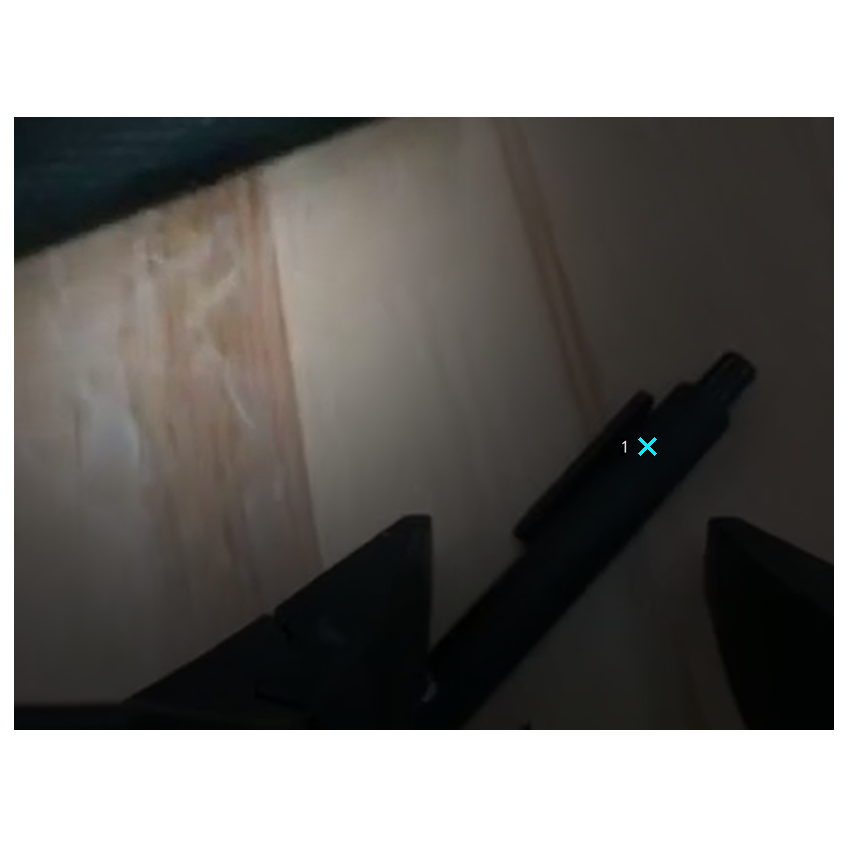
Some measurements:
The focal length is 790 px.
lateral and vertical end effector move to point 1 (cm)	right by 1.2, up by 1.0
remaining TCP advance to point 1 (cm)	1.1
